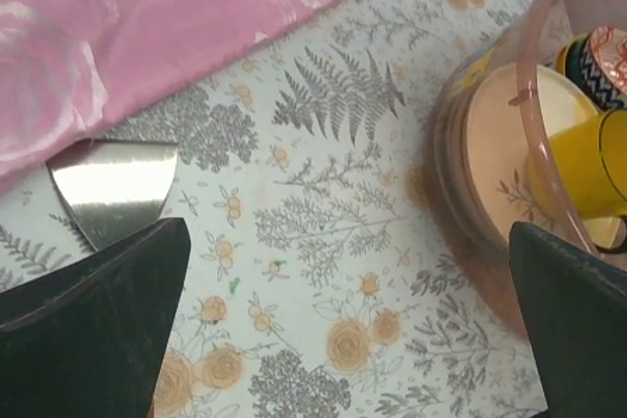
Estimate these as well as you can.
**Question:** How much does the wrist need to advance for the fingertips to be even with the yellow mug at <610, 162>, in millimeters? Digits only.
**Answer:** 208

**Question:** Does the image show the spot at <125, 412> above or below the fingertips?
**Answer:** below

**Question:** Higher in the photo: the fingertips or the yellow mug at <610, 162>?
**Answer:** the yellow mug at <610, 162>

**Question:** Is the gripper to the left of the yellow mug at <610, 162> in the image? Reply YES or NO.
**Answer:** YES

